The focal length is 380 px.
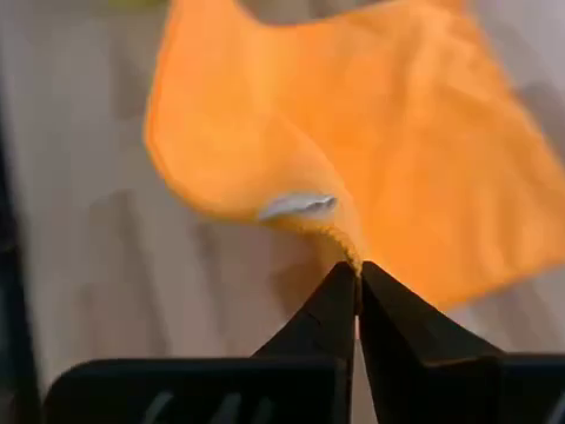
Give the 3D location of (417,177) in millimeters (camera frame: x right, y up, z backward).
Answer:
(114, 29, -313)

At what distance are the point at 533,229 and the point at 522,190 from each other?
0.03m

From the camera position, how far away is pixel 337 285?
0.09 m

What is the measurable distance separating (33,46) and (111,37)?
81mm

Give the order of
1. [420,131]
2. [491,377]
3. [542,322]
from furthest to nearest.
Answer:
[420,131], [542,322], [491,377]

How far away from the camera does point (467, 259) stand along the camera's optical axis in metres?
0.28

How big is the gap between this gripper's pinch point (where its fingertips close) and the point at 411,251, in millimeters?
202

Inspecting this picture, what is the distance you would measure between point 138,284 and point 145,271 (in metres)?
0.01

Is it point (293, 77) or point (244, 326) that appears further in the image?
point (293, 77)

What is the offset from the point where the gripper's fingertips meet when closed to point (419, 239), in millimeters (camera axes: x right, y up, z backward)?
(88, -3, -187)

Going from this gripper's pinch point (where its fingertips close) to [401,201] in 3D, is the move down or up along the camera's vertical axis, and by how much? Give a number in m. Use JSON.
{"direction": "up", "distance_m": 0.027}

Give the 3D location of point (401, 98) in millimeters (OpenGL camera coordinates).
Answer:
(110, 105, -341)

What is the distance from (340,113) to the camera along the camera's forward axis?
0.34 meters

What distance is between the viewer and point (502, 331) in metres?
0.26

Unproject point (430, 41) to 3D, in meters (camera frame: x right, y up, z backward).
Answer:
(0.145, 0.167, -0.360)

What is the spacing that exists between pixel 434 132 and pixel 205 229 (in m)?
0.21

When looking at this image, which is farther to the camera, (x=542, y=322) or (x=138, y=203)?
(x=138, y=203)

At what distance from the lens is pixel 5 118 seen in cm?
38.9

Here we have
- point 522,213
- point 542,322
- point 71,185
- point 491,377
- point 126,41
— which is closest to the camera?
point 491,377

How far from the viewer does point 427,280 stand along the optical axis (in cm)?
28.3

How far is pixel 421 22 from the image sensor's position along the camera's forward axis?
0.37 m

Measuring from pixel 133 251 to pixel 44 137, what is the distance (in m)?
0.15

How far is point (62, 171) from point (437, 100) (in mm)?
344

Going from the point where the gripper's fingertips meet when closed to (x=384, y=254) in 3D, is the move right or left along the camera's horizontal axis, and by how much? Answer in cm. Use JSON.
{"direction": "right", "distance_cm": 5.9}

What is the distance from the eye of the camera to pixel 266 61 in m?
0.35

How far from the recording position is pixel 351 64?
1.185 feet
